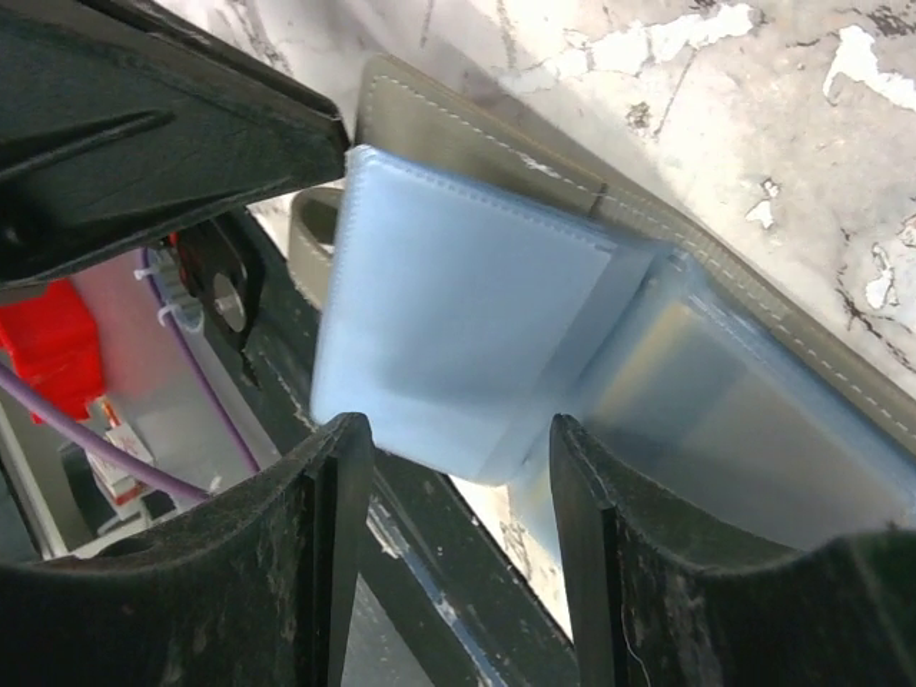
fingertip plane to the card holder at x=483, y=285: 0.009m
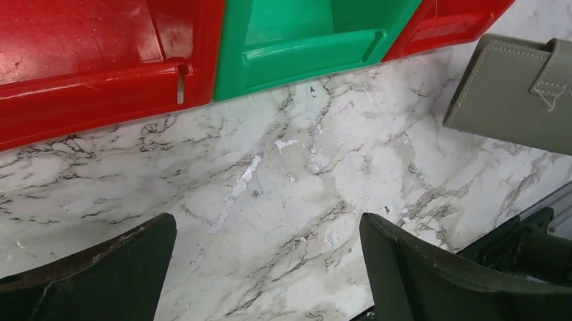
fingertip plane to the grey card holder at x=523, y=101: 0.113m
